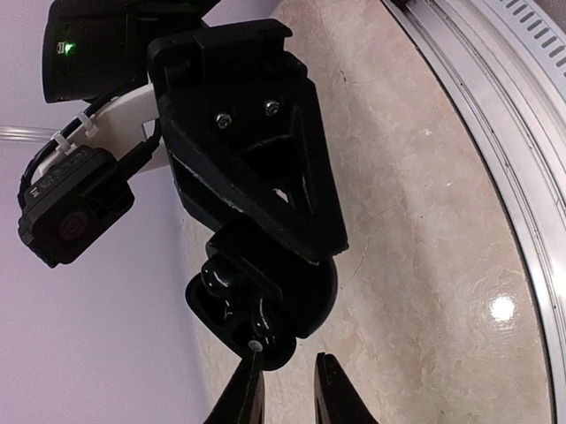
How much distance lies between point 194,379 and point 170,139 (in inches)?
29.39

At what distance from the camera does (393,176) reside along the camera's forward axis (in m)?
0.301

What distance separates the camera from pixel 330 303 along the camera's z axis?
0.099 m

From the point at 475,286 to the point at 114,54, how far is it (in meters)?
0.317

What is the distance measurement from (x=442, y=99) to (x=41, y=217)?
12.21 inches

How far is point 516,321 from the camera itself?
0.192 meters

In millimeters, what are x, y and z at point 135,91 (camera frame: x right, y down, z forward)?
(-69, -57, 127)

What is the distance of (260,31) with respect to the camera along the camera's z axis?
119 mm

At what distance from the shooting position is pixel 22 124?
0.627 m

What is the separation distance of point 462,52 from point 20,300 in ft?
2.932

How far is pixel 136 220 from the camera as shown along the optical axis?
0.781 m

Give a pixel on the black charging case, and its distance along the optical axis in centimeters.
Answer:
(311, 296), 9.8 centimeters

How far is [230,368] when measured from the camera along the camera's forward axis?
1.847 ft

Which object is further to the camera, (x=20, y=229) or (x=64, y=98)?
(x=64, y=98)

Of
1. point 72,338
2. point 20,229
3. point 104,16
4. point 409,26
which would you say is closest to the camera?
point 20,229

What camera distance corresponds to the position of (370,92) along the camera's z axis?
12.87 inches

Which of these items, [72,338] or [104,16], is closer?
[104,16]

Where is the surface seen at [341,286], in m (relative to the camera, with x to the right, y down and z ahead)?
(0.067, 0.085, 0.351)
